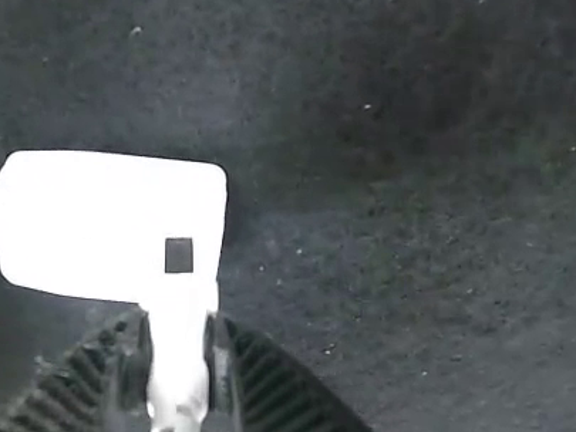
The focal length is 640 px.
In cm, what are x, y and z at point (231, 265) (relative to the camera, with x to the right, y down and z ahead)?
(-1.5, 1.3, 16.5)

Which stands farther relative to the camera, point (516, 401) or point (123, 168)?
point (516, 401)

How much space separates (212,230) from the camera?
135 millimetres

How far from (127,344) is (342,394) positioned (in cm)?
10.4

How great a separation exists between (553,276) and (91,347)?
12.2 centimetres

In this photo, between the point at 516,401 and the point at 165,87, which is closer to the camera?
the point at 165,87

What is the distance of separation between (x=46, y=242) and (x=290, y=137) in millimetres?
58

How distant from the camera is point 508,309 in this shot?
18.4cm

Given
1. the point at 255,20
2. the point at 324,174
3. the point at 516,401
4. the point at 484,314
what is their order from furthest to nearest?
the point at 516,401
the point at 484,314
the point at 324,174
the point at 255,20

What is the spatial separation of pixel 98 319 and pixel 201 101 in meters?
0.074

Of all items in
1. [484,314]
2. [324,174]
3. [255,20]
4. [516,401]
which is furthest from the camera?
[516,401]

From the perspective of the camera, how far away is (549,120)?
146mm

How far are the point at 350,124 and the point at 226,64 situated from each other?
3.0 cm

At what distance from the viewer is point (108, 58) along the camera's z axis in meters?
0.126

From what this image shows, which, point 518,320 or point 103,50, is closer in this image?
point 103,50

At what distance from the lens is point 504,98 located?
14.2 cm

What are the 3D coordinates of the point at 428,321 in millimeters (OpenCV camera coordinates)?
(39, 30, 185)

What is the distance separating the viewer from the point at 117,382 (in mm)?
108

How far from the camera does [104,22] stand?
0.399ft

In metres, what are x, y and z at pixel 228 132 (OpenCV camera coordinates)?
(-0.013, -0.018, 0.140)

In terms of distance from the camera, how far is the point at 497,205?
16.0cm

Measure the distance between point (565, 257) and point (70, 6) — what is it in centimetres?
13.3

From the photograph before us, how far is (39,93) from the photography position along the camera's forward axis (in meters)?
0.129
